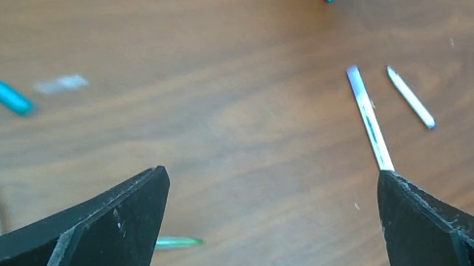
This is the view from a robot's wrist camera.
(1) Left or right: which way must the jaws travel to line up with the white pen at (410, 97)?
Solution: right
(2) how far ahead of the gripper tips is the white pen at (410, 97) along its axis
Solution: 9 in
